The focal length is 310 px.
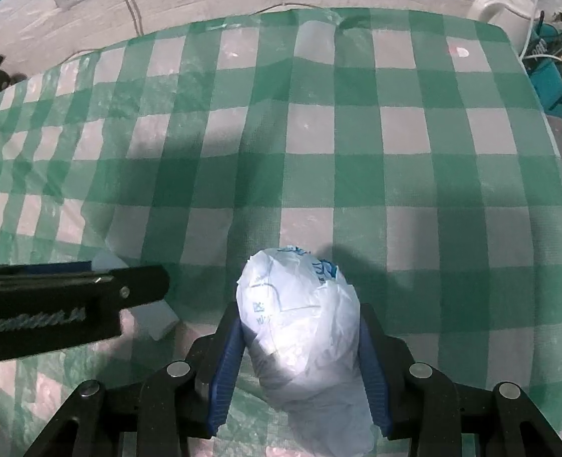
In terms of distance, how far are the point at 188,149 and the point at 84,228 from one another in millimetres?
98

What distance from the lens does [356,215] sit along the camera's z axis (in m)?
0.172

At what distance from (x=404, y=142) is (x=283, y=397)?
0.158 metres

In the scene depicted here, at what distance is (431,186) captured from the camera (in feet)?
0.546

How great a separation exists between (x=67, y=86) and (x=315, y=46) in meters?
0.234

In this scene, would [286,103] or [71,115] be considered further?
[71,115]

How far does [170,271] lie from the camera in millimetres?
181

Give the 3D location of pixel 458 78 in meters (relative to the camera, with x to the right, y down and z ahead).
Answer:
(0.125, -0.108, 0.175)

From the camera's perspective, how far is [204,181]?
192 mm

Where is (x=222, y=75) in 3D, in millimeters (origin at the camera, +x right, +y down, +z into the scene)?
(-44, -111, 205)

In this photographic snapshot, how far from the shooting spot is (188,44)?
0.206m

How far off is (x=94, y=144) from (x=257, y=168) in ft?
0.465

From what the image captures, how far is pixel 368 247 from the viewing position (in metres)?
0.166

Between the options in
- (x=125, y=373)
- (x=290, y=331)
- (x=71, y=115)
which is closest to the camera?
(x=290, y=331)

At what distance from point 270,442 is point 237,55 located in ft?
0.832

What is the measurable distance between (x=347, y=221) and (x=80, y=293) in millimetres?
138

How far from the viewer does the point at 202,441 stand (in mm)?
143

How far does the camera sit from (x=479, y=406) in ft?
0.192

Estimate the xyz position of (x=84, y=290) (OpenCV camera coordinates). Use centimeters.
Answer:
(-6.4, 2.0, 8.5)

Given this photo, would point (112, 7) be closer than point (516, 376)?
No

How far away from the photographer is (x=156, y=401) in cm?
6.2

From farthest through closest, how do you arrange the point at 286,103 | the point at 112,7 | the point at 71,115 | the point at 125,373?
1. the point at 112,7
2. the point at 71,115
3. the point at 286,103
4. the point at 125,373

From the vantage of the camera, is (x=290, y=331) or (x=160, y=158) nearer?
(x=290, y=331)
